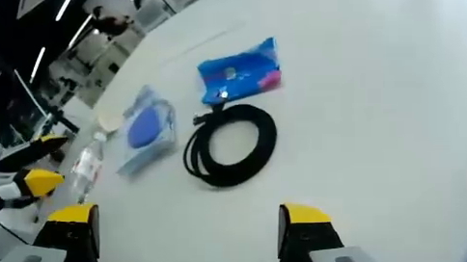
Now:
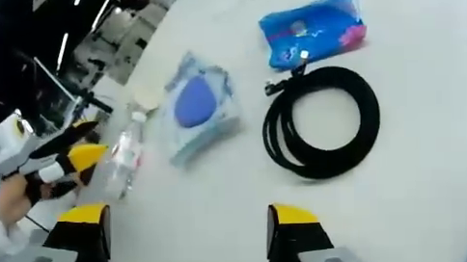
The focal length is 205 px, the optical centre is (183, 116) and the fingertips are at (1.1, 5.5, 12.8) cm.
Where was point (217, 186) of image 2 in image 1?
[152, 193]
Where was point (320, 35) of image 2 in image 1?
[246, 78]
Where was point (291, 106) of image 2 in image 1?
[211, 133]
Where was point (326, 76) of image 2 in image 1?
[241, 111]
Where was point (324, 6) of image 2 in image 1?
[253, 54]
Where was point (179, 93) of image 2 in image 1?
[134, 120]
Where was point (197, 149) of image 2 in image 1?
[140, 165]
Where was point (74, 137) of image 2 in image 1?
[40, 152]
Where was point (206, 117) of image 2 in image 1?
[150, 140]
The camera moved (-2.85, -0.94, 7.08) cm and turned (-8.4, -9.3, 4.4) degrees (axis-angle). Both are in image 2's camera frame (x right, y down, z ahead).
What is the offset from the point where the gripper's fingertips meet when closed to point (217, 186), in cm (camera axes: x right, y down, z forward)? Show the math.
In image 1: (152, 193)
Lens distortion: too large to triangulate
Depth ≈ 20.9 cm
Right of the camera ≈ 3.7 cm
Down from the camera ≈ 7.6 cm
Offset = (right, down, depth) - fingertips = (3.7, 7.6, 20.9) - (1.1, 5.5, 12.8) = (2.6, 2.1, 8.1) cm
Between the fingers? no
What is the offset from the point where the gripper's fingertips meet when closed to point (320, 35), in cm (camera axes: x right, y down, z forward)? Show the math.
In image 1: (246, 78)
Lens distortion: too large to triangulate
Depth ≈ 17.9 cm
Right of the camera ≈ 15.4 cm
Down from the camera ≈ -9.1 cm
Offset = (right, down, depth) - fingertips = (15.4, -9.1, 17.9) - (1.1, 5.5, 12.8) = (14.3, -14.6, 5.1) cm
Between the fingers? no
